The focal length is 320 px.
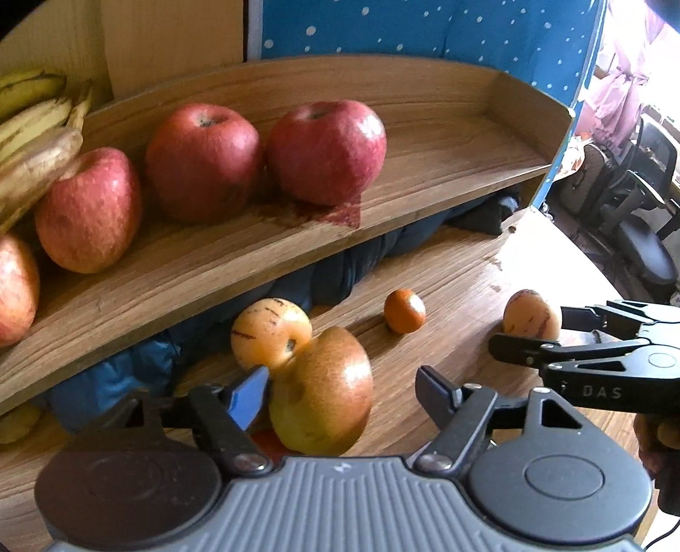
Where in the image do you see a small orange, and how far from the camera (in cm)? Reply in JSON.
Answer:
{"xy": [404, 311], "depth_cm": 19.8}

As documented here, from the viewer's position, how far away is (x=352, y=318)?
0.706ft

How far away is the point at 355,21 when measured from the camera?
168 millimetres

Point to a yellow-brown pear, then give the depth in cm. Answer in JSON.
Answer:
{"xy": [323, 393], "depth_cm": 13.5}

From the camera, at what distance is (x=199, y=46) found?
0.437 ft

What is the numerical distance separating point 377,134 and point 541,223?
27.0 centimetres

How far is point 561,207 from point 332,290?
2098mm

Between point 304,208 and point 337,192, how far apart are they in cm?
2.5

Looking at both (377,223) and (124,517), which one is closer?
(124,517)

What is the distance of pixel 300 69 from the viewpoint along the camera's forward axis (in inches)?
6.89

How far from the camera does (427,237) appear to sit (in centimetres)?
25.9

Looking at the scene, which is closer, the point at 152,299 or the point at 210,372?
the point at 152,299

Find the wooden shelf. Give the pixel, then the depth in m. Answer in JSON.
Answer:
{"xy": [446, 140], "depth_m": 0.252}

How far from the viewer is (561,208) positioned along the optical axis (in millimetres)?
1636

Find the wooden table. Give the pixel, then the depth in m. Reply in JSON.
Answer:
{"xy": [468, 280], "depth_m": 0.246}

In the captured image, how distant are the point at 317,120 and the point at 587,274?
32.1cm

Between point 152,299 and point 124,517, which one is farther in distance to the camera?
point 152,299

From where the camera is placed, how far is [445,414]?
0.328ft

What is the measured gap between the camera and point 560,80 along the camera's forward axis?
0.264m

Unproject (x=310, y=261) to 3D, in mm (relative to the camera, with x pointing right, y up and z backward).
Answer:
(-18, 16, -168)

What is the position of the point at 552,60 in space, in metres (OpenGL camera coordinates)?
(0.262, 0.290, -0.245)
